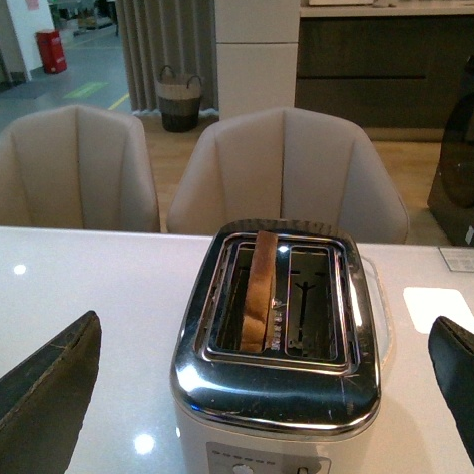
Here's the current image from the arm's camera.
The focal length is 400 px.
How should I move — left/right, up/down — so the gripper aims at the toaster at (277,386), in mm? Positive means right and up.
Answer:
[22, -150]
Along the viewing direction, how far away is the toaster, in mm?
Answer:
267
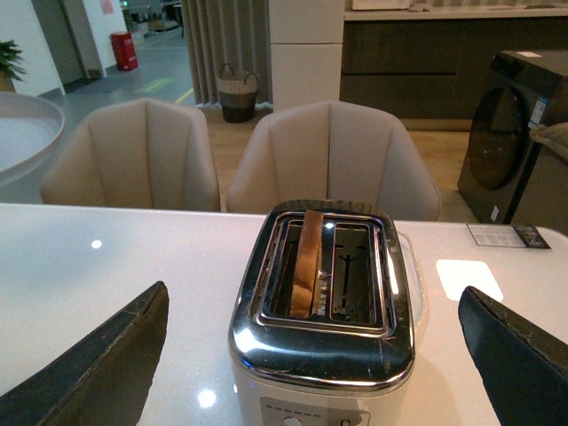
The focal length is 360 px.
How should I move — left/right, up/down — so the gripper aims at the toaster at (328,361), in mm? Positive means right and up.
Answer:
[25, -152]
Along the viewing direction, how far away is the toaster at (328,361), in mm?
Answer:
259
